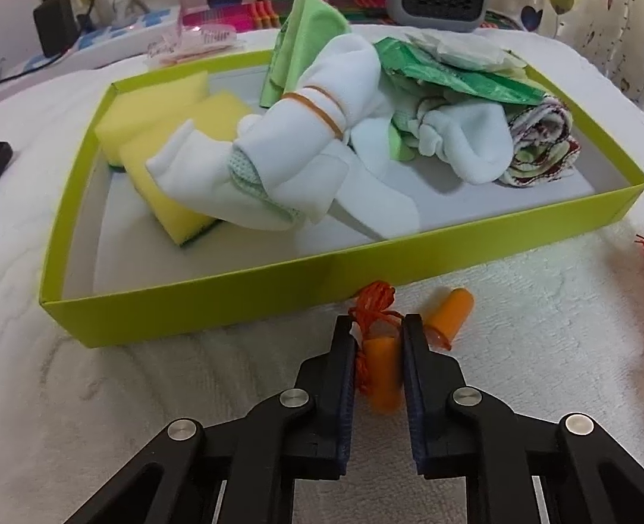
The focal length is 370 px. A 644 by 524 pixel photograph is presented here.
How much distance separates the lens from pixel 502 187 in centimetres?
16.8

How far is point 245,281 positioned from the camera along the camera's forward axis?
4.24 inches

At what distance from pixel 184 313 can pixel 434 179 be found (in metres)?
0.128

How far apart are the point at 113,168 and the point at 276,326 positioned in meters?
0.128

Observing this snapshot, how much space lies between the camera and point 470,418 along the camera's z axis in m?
0.070

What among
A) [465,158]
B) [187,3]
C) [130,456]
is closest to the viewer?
[130,456]

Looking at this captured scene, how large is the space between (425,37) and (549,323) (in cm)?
15.4

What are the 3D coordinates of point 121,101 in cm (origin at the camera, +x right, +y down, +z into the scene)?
(-11.5, -8.5, 16.9)

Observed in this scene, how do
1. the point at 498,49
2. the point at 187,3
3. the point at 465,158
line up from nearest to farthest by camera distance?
the point at 465,158 < the point at 498,49 < the point at 187,3

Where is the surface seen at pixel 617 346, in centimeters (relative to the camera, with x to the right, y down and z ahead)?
(12.9, 4.1, 12.1)

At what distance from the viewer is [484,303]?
138 millimetres

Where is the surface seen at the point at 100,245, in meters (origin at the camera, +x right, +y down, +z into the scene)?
(-0.104, -0.005, 0.148)

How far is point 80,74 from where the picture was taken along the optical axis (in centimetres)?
26.5

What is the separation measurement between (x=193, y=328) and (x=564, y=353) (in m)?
0.144

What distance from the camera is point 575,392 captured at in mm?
112

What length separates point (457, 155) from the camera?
0.140 meters

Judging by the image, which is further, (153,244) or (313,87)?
(153,244)

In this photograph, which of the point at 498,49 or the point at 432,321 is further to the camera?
the point at 498,49

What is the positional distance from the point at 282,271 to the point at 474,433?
6.8cm

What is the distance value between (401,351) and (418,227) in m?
0.060

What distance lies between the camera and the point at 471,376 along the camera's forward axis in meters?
0.121

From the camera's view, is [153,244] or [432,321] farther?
[153,244]

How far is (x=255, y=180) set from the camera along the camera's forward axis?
0.113 m
